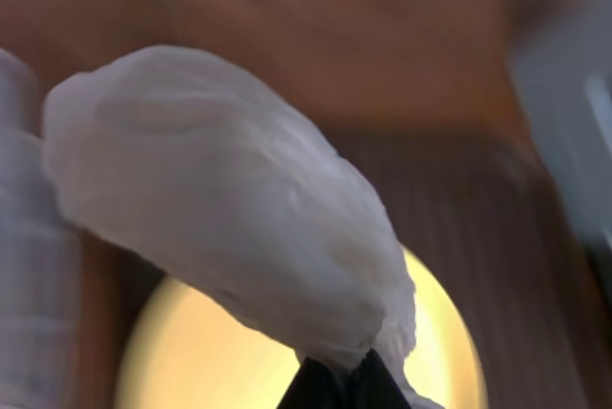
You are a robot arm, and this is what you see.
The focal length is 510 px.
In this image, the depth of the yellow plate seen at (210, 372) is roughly 257 mm.
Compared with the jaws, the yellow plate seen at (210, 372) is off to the left.
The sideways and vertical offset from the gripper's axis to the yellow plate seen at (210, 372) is 64 mm to the left and 122 mm down.
